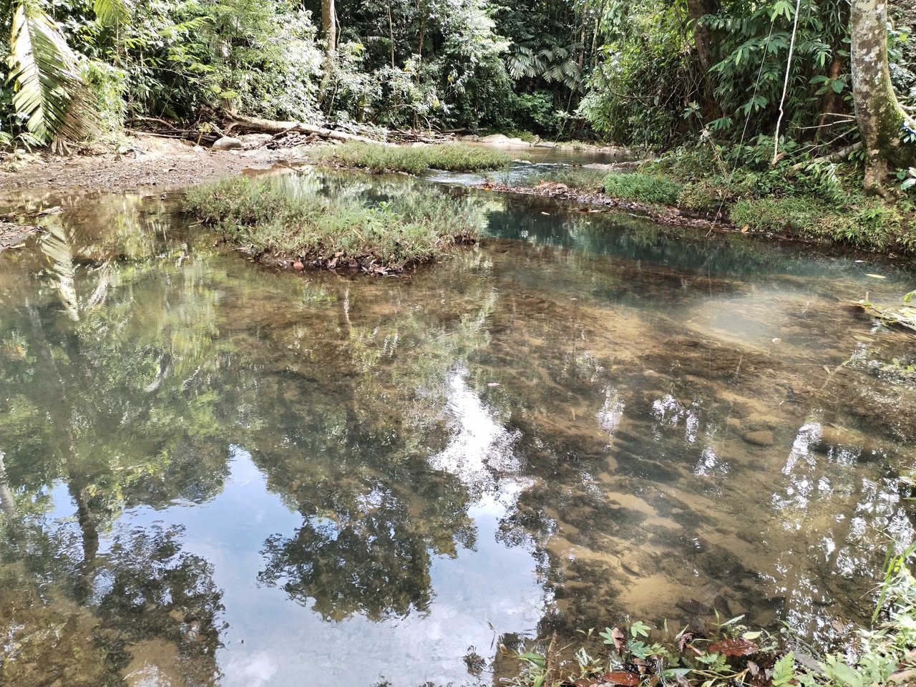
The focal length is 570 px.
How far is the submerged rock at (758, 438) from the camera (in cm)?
343.6
